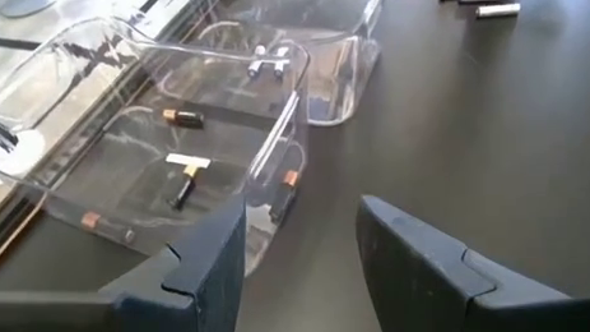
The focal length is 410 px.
the spot at pixel (506, 60) z distance from camera:
417 mm
viewer distance to the spot at pixel (213, 21):
535 mm
the spot at pixel (528, 153) distance from viewpoint:
346 mm
the spot at pixel (428, 229) z distance from camera:
86 mm
estimated depth of the spot at pixel (349, 256):
311 mm
d_depth(the spot at pixel (12, 116), the spot at pixel (408, 331)):
257 mm
